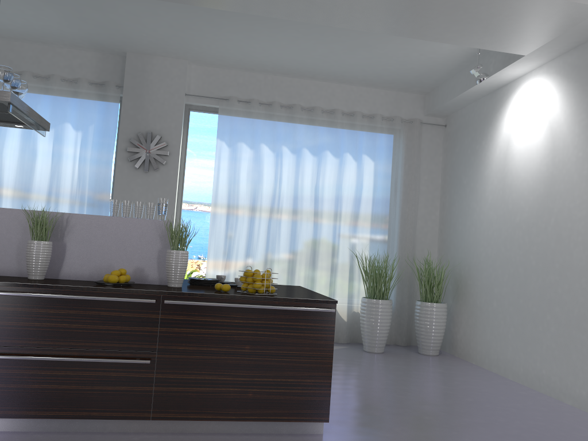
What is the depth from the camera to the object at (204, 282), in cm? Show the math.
Opposite edges: (188, 281), (216, 283)
Real span across the view ≈ 21.2 cm
Apparent span = sqrt((216 - 188)^2 + (283 - 281)^2) = 28 px
Focal length ≈ 510 px
Depth = focal length * real span / apparent span = 510 * 21.2 / 28 = 386.1 cm
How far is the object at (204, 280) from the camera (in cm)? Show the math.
Opposite edges: (187, 280), (218, 281)
Real span across the view ≈ 23.0 cm
Apparent span = sqrt((218 - 187)^2 + (281 - 280)^2) = 31 px
Depth = focal length * real span / apparent span = 510 * 23.0 / 31 = 378.4 cm
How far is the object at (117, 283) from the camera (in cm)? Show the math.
Opposite edges: (95, 281), (134, 283)
Real span across the view ≈ 25.2 cm
Apparent span = sqrt((134 - 95)^2 + (283 - 281)^2) = 39 px
Depth = focal length * real span / apparent span = 510 * 25.2 / 39 = 329.5 cm
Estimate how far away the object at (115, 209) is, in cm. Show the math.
Opposite edges: (115, 199), (114, 216)
Real span across the view ≈ 11.8 cm
Apparent span = sqrt((115 - 114)^2 + (216 - 199)^2) = 17 px
Depth = focal length * real span / apparent span = 510 * 11.8 / 17 = 354.0 cm
